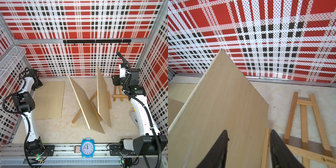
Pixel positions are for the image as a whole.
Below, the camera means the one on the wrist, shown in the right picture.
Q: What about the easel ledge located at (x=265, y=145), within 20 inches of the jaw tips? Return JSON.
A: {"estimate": true}
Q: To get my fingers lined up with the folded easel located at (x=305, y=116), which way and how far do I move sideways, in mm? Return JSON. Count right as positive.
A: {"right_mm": 245}
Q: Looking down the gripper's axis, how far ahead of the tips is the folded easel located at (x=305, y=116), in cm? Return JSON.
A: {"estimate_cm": 23.8}
